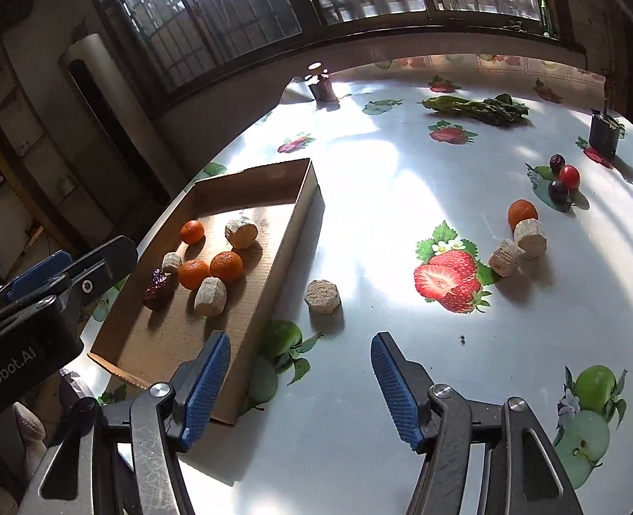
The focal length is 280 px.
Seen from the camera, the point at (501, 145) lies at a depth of 29.2 centimeters.
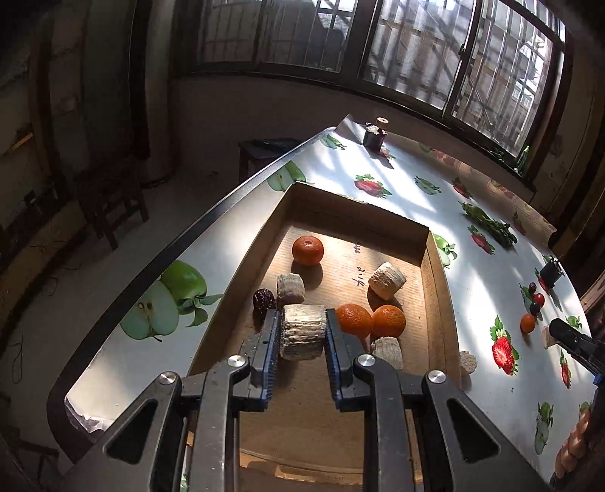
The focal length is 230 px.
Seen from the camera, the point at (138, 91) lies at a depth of 95.3 centimeters.
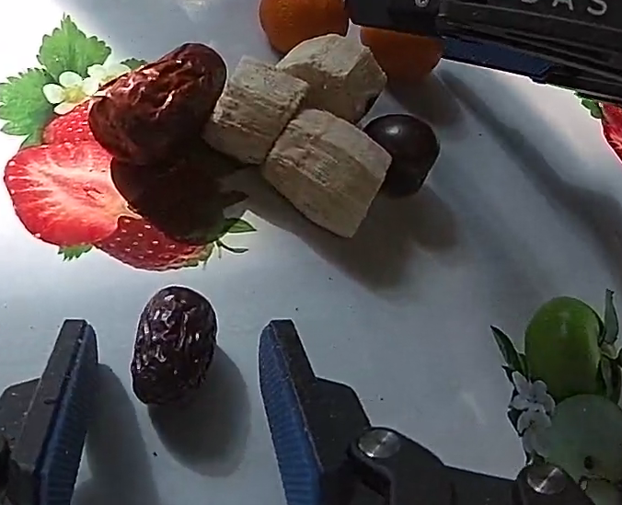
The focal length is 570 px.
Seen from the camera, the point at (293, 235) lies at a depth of 15.8 centimeters.
